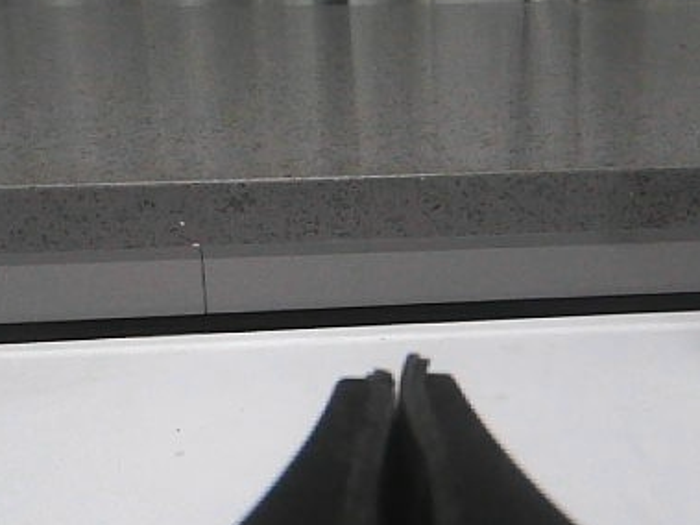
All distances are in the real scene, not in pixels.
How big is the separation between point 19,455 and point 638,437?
0.967ft

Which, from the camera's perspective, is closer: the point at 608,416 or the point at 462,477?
the point at 462,477

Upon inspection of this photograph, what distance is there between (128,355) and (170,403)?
60 millimetres

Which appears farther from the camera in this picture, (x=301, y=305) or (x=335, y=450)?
(x=301, y=305)

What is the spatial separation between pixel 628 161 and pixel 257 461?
26.8 centimetres

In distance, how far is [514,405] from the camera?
46.5 centimetres

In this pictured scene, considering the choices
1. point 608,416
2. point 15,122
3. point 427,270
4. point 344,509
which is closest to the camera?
point 344,509

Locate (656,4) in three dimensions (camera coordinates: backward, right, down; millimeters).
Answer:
(-1020, 353, -296)

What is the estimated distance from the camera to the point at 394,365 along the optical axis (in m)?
0.505

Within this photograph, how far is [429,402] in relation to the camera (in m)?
0.110

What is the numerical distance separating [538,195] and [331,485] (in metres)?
0.437

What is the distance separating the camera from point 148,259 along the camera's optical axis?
1.740 ft

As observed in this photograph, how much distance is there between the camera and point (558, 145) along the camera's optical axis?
54.9 cm

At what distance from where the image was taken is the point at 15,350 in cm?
53.0

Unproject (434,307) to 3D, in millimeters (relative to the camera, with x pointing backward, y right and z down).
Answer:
(-557, 52, 28)

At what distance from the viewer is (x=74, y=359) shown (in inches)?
20.47

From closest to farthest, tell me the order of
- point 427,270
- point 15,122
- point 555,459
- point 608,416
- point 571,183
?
1. point 555,459
2. point 608,416
3. point 571,183
4. point 427,270
5. point 15,122

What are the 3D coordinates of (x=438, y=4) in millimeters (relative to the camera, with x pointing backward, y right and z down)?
(-1065, 106, -307)

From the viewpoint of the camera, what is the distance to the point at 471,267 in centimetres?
54.1

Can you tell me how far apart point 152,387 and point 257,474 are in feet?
0.319

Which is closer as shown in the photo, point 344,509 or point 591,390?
point 344,509

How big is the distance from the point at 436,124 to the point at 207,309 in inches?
7.51

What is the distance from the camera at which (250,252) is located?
20.92 inches
